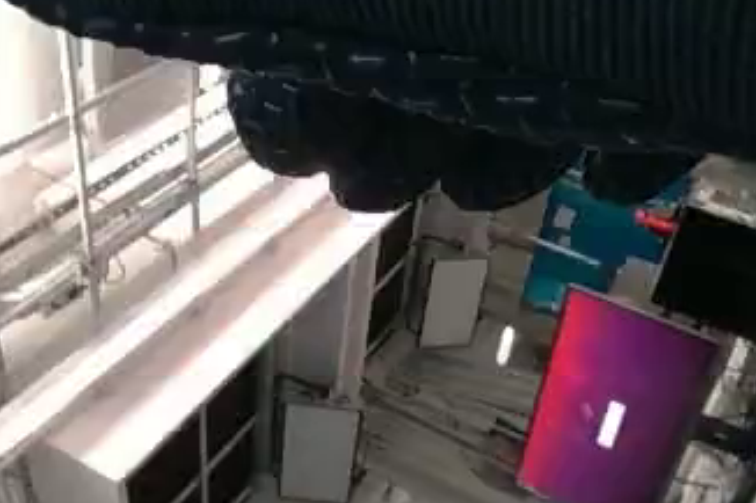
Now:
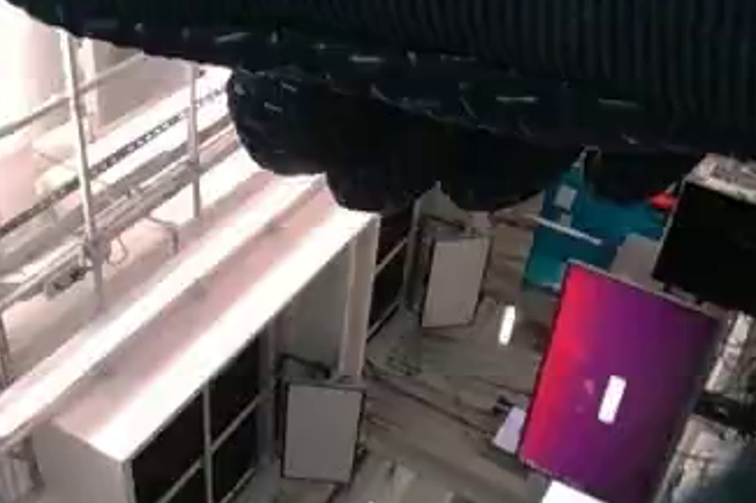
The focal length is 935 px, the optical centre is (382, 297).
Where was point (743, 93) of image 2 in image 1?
on the gripper
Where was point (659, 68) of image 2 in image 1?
on the gripper
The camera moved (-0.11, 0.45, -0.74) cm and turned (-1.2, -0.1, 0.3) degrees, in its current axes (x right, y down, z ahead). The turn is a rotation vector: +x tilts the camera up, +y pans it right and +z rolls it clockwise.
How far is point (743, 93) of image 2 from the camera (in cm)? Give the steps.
In image 1: it moves with the camera, so can't triangulate
Depth ~ 6.2 cm
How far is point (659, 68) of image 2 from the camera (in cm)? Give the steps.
In image 1: it moves with the camera, so can't triangulate
Depth ~ 6.4 cm
